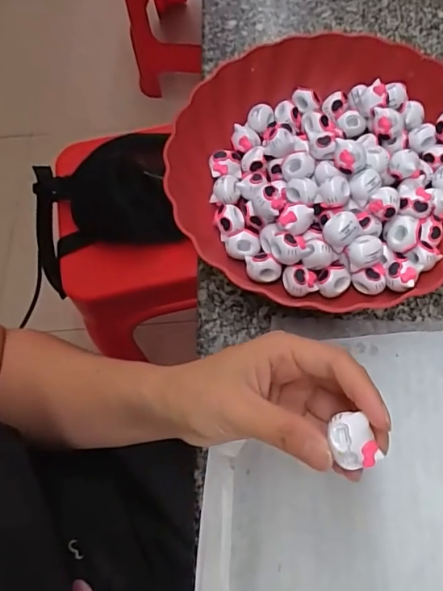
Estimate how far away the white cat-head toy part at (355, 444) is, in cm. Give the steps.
Edges: (339, 413), (365, 468)
Actual size ≈ 2.8 cm
Size in the image = √((365 − 339)² + (468 − 413)²) = 61 px
Focal length ≈ 480 px
Distance from the camera = focal length × actual size / size in the image = 480 × 2.8 / 61 = 22.0 cm
